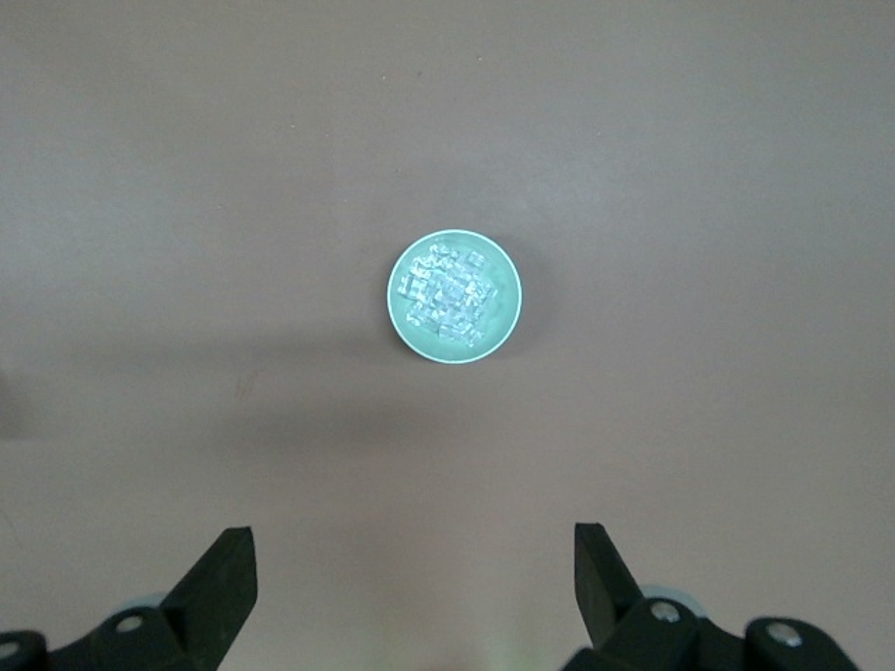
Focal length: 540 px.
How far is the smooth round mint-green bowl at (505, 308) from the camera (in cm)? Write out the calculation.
Physical size: about 13.7 cm
Edge pixels: (454, 229), (454, 362)
Size in the image = 362 - 229 = 133 px
Depth = focal length * physical size / size in the image = 540 * 13.7 / 133 = 55.6 cm
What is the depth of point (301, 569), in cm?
65.0
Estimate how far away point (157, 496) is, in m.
0.64
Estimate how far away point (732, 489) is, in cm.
62.7
